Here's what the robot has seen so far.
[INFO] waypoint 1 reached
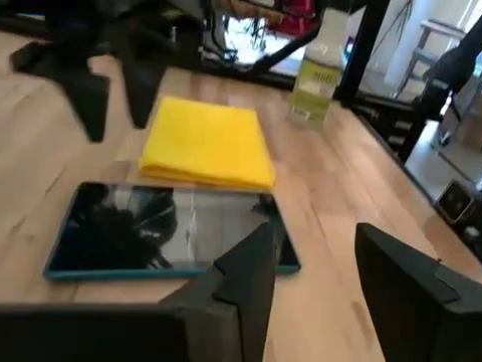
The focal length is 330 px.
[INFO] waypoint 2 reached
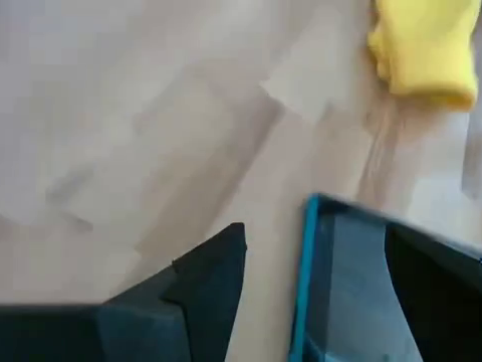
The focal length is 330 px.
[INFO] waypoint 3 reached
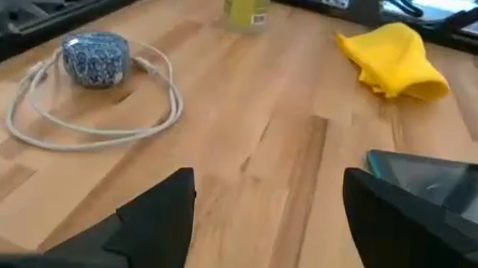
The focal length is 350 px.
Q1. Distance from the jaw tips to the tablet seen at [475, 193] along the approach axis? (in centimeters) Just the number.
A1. 17.8

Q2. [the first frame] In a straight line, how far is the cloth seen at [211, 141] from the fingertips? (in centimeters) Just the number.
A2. 34.6

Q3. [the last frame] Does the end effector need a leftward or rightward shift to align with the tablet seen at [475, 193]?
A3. right

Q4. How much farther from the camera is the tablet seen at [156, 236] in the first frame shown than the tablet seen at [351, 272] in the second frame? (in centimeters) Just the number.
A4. 8.4

